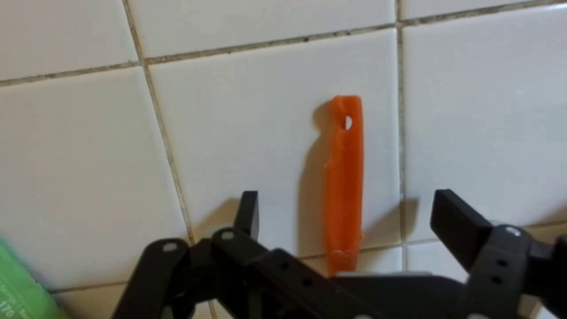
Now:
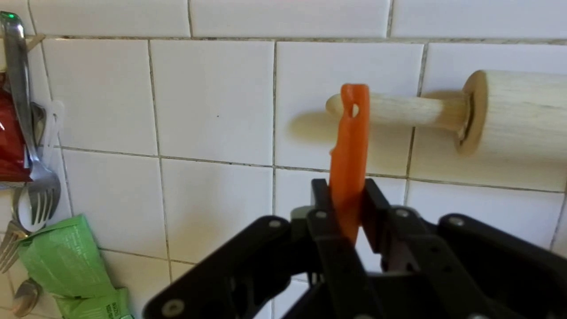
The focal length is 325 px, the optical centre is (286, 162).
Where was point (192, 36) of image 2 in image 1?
out of view
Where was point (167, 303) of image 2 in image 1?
on the gripper
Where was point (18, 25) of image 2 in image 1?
out of view
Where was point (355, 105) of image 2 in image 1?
moved
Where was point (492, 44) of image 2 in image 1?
out of view
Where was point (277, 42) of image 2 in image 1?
out of view
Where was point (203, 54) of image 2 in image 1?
out of view
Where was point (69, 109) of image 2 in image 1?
out of view
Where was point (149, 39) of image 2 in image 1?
out of view
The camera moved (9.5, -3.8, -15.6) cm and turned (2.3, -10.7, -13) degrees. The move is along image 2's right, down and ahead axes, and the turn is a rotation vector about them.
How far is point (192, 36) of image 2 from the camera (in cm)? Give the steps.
In image 1: out of view, so can't triangulate
Depth ≈ 27.0 cm
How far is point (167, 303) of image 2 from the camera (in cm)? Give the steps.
In image 1: it moves with the camera, so can't triangulate
Depth ≈ 8.4 cm
